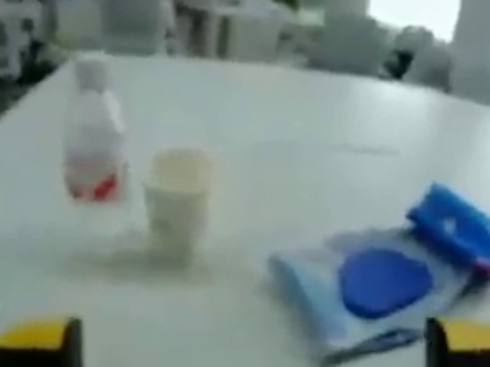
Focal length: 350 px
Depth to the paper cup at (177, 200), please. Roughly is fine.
~11in.
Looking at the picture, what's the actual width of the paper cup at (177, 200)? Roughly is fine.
~2in.
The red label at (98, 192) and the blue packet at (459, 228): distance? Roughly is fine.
~15in.
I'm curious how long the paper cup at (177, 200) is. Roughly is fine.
~4in.
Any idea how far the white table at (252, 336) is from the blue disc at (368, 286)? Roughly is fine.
~5in.
